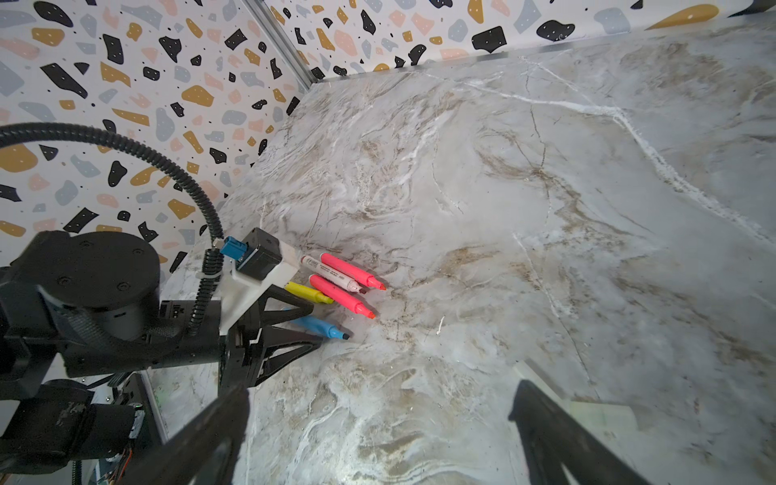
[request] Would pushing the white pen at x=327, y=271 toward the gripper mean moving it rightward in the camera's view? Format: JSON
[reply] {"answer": "yes"}
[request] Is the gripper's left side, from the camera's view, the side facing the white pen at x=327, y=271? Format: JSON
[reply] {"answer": "yes"}
